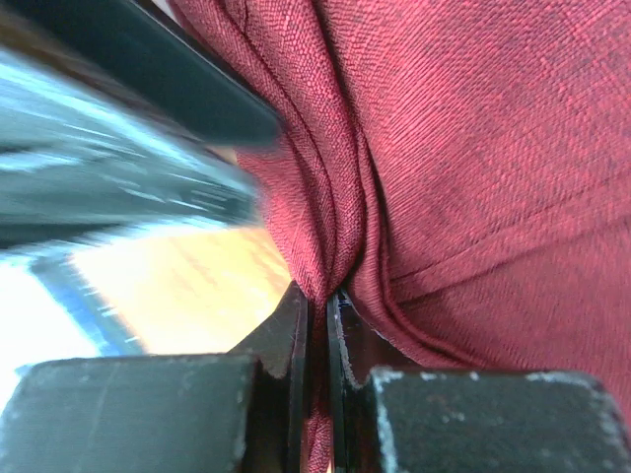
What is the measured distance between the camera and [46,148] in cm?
7.6

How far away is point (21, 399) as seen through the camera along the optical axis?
3.2cm

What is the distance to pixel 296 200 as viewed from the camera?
0.118 meters

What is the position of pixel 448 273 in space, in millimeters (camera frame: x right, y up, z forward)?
(37, -9, 114)

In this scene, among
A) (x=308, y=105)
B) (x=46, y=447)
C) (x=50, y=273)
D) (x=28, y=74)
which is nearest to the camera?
(x=46, y=447)

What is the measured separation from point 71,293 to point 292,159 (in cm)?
34.9

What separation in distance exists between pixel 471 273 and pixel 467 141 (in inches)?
1.47

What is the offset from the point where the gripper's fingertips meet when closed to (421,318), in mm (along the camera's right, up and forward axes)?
(33, -7, -24)

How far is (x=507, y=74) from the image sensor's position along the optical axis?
0.086 m

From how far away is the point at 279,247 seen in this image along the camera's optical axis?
12.4 centimetres

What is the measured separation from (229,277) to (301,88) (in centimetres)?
11.3

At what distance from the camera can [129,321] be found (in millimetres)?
311

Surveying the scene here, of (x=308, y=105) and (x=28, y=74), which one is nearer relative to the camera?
(x=28, y=74)

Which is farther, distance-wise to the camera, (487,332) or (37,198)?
(487,332)

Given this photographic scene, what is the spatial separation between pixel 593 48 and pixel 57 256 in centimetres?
40.9

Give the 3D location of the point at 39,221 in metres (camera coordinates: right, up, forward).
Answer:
(-0.065, 0.005, 0.088)

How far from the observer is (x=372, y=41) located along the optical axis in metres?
0.096

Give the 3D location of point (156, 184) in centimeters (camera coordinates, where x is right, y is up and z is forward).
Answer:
(-3.7, 1.3, 8.5)

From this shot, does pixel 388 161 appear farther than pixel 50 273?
No

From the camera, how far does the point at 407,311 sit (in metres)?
0.126

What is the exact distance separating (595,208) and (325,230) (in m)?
0.069

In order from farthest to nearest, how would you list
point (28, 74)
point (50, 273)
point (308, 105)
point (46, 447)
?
point (50, 273)
point (308, 105)
point (28, 74)
point (46, 447)

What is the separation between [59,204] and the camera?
0.281ft

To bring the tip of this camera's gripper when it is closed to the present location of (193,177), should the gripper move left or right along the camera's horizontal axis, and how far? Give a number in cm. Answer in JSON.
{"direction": "left", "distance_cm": 2.7}

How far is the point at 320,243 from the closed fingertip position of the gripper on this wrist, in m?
0.035

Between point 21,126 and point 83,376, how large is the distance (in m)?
0.063

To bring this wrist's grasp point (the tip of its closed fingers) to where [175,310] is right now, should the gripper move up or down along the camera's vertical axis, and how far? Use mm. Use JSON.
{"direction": "down", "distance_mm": 26}
